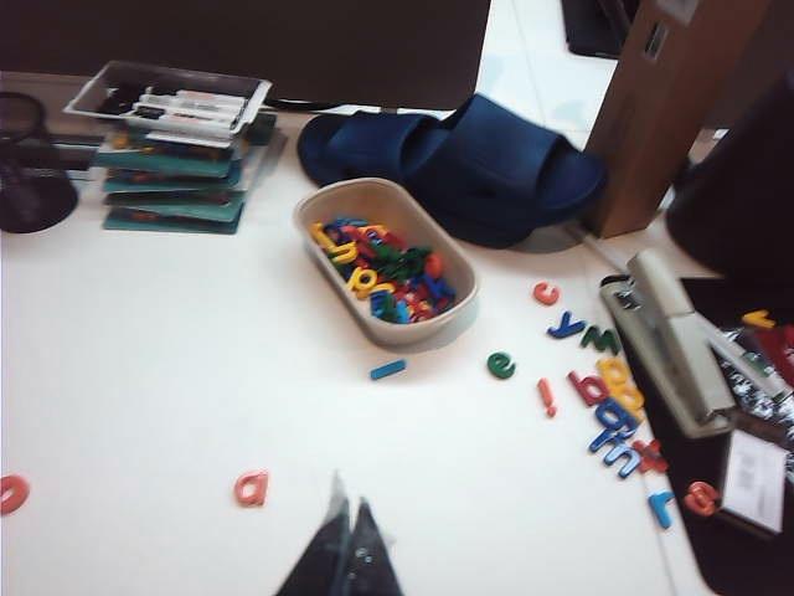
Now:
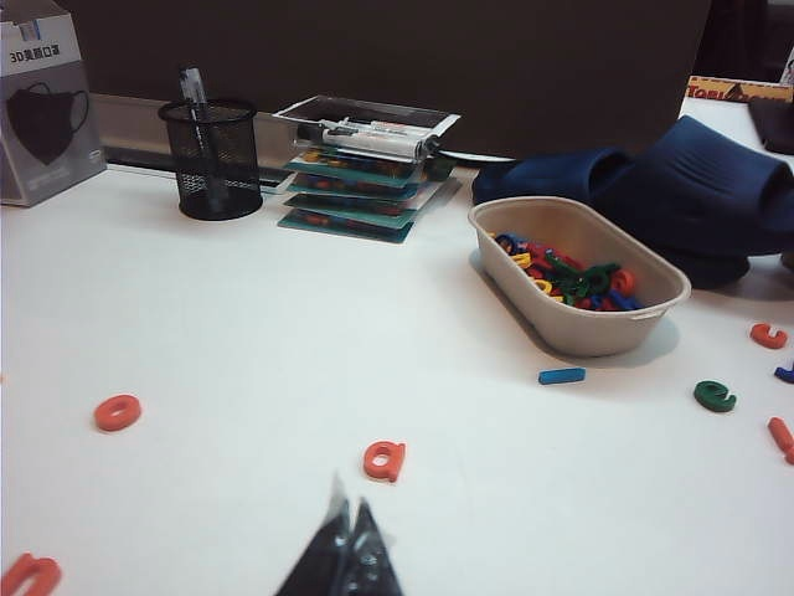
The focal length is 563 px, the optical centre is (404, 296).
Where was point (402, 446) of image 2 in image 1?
[265, 472]
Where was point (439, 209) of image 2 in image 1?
[268, 179]
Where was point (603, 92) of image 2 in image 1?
[410, 40]
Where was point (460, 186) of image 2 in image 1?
[286, 141]
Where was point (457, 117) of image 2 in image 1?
[269, 84]
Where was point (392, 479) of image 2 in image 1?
[260, 503]
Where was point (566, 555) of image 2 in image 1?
[394, 536]
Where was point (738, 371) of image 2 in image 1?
[521, 335]
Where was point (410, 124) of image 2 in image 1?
[220, 93]
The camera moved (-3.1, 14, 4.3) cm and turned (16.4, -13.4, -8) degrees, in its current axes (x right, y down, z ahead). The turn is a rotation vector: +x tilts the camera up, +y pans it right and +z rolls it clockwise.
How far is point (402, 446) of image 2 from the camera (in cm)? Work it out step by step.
Match in image 1: (265, 472)
Lens distortion: small
Without the rotation = (265, 472) rotated by (-16.4, 13.4, 8) degrees = (353, 646)
Parallax in y = 646 − 446 = 200 px
Pixels from centre = 646 − 296 = 350 px
Depth = (focal length × move down − pixels from centre × move ahead) ÷ parallax = (563 × 14 − 350 × 4.3) ÷ 200 = (7882 − 1505) ÷ 200 = 6377 ÷ 200 = 31.9 cm
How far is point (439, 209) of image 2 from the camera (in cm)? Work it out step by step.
Match in image 1: (268, 179)
Lens distortion: small
Without the rotation = (268, 179) rotated by (-16.4, 13.4, 8) degrees = (410, 335)
Parallax in y = 335 − 209 = 126 px
Pixels from centre = 335 − 296 = 39 px
Depth = (focal length × move down − pixels from centre × move ahead) ÷ parallax = (563 × 14 − 39 × 4.3) ÷ 126 = (7882 − 167.7) ÷ 126 = 7714.3 ÷ 126 = 61.2 cm
